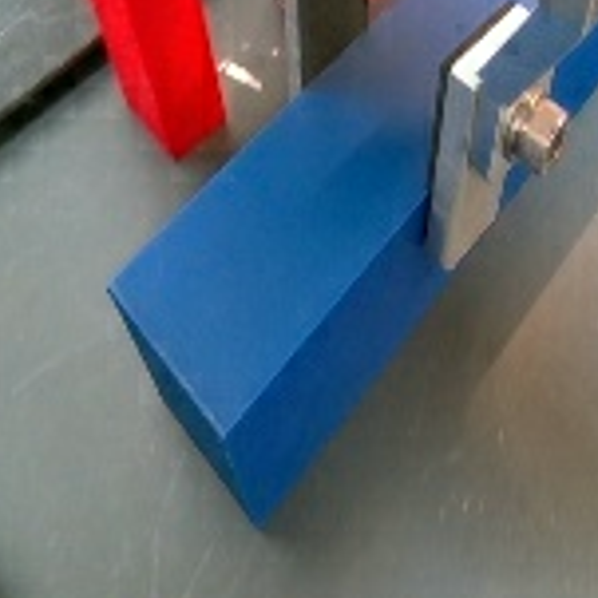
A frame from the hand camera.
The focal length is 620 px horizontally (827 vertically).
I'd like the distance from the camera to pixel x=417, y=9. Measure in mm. 175 mm
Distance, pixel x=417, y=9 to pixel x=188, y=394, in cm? 10.6 cm
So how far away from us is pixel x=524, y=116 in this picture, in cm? 11.9 cm
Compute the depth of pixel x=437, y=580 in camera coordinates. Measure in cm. 13.0 cm
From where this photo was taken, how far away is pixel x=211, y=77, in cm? 18.5 cm
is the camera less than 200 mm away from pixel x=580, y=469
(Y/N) Y
